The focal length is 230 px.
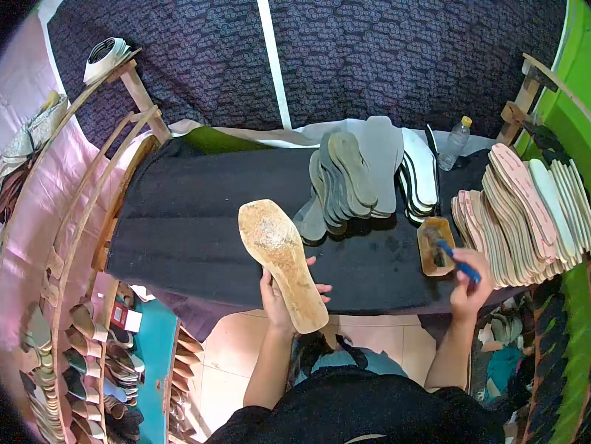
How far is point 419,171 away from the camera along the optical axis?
1.627 ft

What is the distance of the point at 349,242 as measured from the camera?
509mm

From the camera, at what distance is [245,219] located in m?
0.383

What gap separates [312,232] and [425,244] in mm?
251

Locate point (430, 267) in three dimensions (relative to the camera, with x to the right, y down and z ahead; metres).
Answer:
(0.281, 0.097, 0.412)

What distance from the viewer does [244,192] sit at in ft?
2.139

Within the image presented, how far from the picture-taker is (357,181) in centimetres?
47.1

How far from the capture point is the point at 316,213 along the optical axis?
0.528 metres

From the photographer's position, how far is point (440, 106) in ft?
2.001

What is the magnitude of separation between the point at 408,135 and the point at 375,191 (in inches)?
10.46

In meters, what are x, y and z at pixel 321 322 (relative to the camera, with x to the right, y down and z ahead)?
(0.040, 0.163, 0.344)

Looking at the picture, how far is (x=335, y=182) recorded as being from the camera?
481 millimetres

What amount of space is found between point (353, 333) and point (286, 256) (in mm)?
1068

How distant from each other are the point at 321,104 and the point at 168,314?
98.0cm

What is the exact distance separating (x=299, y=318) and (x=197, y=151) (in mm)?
738

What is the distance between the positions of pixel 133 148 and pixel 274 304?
975mm

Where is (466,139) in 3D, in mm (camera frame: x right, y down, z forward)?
(473, -232, 469)

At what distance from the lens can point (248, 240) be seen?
1.209ft
